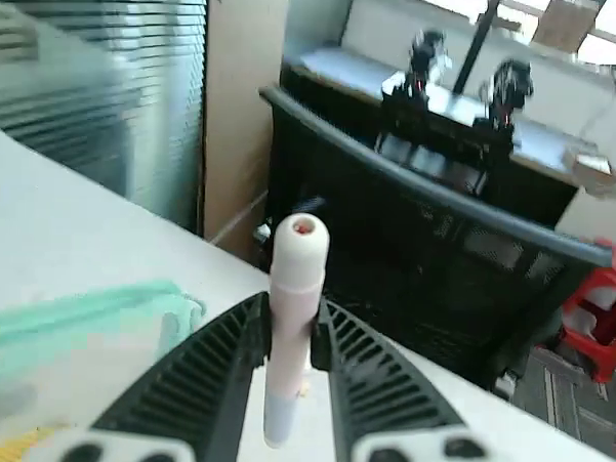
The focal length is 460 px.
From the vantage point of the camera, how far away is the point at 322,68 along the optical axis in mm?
1604

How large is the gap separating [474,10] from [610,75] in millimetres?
610

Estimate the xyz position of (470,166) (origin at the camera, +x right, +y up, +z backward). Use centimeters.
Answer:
(50.7, 20.1, -144.0)

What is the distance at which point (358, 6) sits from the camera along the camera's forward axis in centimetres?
186.6

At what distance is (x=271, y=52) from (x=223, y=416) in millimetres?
1385

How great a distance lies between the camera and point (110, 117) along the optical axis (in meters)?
0.982

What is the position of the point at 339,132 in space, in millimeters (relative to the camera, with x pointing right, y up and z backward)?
(39, 121, -570)

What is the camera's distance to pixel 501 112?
3.747ft

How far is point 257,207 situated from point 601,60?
1.532 metres

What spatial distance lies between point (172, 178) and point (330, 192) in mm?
727

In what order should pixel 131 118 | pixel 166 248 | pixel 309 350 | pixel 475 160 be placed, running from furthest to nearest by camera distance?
pixel 475 160 → pixel 131 118 → pixel 166 248 → pixel 309 350

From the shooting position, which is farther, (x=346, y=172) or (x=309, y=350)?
(x=346, y=172)

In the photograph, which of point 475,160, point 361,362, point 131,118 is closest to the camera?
point 361,362

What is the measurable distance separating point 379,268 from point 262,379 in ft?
0.987

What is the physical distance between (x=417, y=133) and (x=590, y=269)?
1.008 metres

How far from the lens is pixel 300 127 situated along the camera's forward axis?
22.82 inches

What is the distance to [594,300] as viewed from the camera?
76.26 inches

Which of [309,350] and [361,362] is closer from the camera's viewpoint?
[361,362]

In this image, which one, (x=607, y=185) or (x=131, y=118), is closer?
(x=131, y=118)

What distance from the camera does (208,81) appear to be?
3.622 feet

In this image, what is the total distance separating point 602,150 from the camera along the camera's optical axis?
5.944ft

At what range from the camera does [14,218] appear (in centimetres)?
55.7

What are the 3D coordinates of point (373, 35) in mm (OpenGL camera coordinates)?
(268, 798, -1896)
